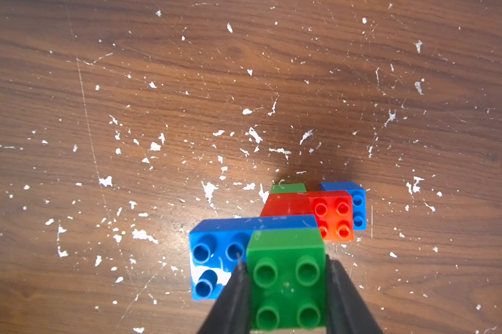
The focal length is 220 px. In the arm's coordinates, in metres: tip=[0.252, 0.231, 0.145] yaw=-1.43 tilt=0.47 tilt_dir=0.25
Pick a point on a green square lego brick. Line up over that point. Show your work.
Green square lego brick: pixel (285, 253)
Spot straight below the gripper: (282, 277)
Error right in the picture ≈ 0.002 m
Error up in the picture ≈ 0.013 m
Picture right, in the arm's axes = (cos(yaw), sin(yaw)) = (cos(-1.43), sin(-1.43)) = (0.140, -0.990)
Picture up, in the arm's axes = (-sin(yaw), cos(yaw)) = (0.990, 0.140)
Move = error right × picture right + error up × picture up = 0.002 × (0.140, -0.990) + 0.013 × (0.990, 0.140) = (0.013, 0.000) m
Target = tip + move = (0.252, 0.231) + (0.013, 0.000) = (0.265, 0.231) m
Length of the move = √(0.013² + 0.000²) = 0.013 m
Lined up before moving (within 0.02 m)? 0.013 < 0.02, so yes
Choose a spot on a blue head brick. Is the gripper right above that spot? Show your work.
Blue head brick: pixel (218, 239)
Spot straight below the gripper: (282, 277)
Error right in the picture ≈ -0.031 m
Error up in the picture ≈ 0.009 m
Picture right, in the arm's axes = (cos(yaw), sin(yaw)) = (cos(-1.43), sin(-1.43)) = (0.140, -0.990)
Picture up, in the arm's axes = (-sin(yaw), cos(yaw)) = (0.990, 0.140)
Move = error right × picture right + error up × picture up = -0.031 × (0.140, -0.990) + 0.009 × (0.990, 0.140) = (0.005, 0.032) m
Target = tip + move = (0.252, 0.231) + (0.005, 0.032) = (0.257, 0.263) m
Length of the move = √(0.005² + 0.032²) = 0.032 m
Lined up (within 0.02 m)? 0.032 ≥ 0.02, so no
